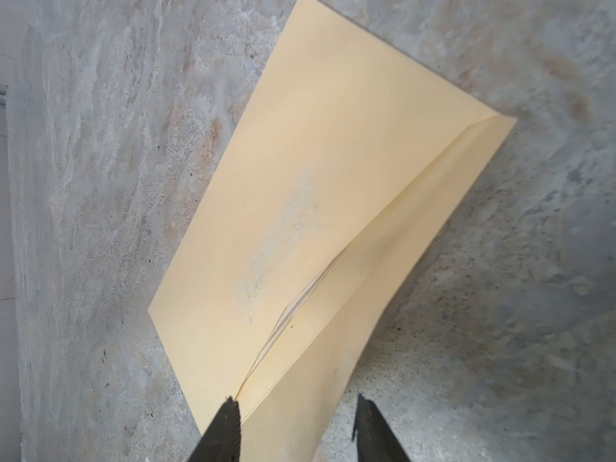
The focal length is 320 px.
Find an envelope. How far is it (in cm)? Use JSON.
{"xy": [362, 146], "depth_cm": 13.3}
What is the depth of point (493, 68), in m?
0.105
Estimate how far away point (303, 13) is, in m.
0.154
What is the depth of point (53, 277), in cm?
40.0
